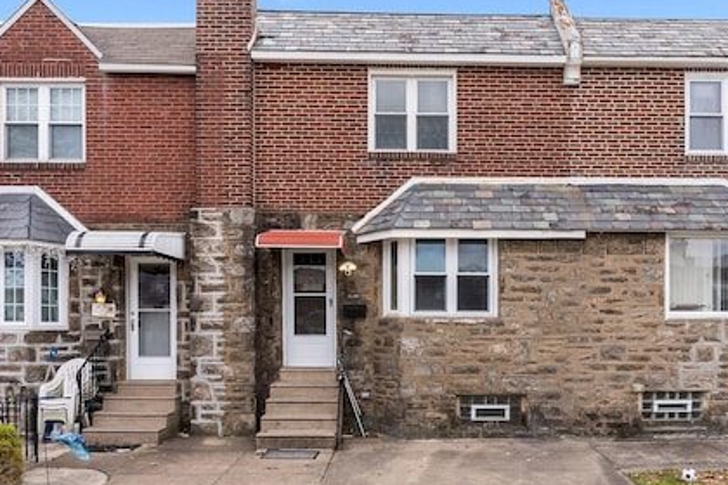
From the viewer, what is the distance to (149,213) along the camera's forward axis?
1203cm

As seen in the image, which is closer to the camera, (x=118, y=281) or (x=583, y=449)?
(x=583, y=449)

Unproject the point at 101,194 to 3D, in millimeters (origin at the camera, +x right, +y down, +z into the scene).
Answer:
(-4657, -855, 12093)

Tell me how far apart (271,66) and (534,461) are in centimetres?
792

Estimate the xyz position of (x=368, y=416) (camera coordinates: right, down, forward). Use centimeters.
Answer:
(9, 299, 1130)

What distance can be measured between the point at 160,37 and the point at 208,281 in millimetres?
5192

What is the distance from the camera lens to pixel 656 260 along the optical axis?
1053 centimetres

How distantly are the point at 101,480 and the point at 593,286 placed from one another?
7783mm

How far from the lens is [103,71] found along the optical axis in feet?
39.4

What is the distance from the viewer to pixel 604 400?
34.2ft

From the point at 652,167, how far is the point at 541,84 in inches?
99.9

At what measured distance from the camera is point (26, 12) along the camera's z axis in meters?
12.1

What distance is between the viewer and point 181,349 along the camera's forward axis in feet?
39.0

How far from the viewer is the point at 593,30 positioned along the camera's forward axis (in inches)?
495

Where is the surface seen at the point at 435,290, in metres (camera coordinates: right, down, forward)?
(1.21, 0.79, 10.84)

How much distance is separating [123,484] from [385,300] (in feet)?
15.5

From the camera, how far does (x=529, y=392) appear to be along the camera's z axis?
34.5 ft

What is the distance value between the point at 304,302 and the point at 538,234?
4359mm

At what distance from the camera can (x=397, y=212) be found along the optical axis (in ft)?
35.9

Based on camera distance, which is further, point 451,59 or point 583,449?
point 451,59

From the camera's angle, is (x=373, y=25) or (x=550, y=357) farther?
(x=373, y=25)
